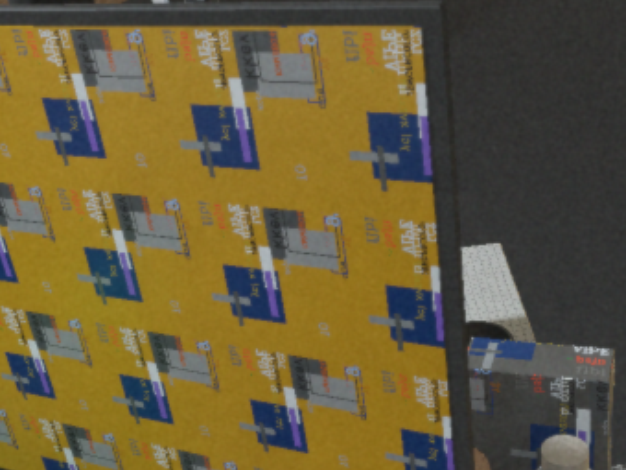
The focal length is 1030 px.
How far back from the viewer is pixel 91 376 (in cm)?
65.2

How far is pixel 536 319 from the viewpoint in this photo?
2249mm

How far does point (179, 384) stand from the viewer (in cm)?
62.0

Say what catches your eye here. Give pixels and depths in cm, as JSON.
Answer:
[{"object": "monitor", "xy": [109, 290], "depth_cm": 60.3}]

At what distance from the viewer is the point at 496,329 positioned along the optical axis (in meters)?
0.918

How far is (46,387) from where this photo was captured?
677 millimetres

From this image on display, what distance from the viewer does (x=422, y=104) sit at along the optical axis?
0.459 m

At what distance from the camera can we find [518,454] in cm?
75.9

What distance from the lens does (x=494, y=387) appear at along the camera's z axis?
0.735 m
